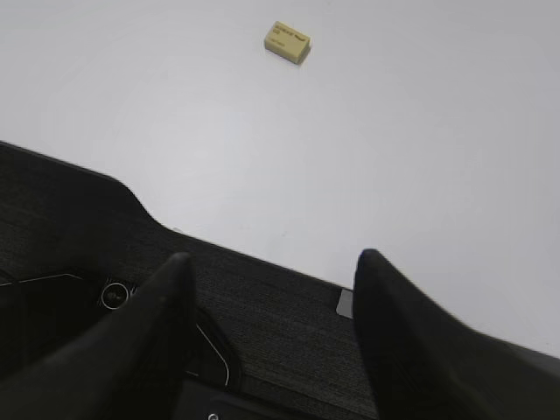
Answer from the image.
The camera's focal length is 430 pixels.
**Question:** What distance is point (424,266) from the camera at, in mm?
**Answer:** 313 mm

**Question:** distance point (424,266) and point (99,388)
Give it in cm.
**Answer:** 28.4 cm

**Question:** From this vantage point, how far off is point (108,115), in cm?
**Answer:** 33.7 cm

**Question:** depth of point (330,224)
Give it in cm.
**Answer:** 31.9 cm

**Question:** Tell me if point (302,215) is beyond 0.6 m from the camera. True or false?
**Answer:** False

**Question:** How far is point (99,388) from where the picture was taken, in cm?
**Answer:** 6.2 cm

